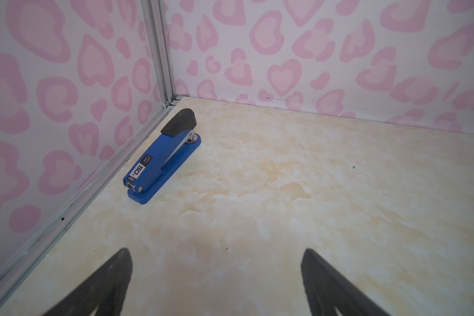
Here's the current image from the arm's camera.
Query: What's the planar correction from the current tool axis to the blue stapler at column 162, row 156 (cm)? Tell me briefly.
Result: You'd move 6.9 centimeters to the left and 2.1 centimeters down.
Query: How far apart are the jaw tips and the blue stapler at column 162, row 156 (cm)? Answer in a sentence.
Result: From the end effector fingertips to the blue stapler at column 162, row 156 it is 17.6 centimeters.
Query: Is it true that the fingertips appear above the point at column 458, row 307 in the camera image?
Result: Yes.
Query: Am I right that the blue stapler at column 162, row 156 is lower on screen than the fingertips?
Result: No.
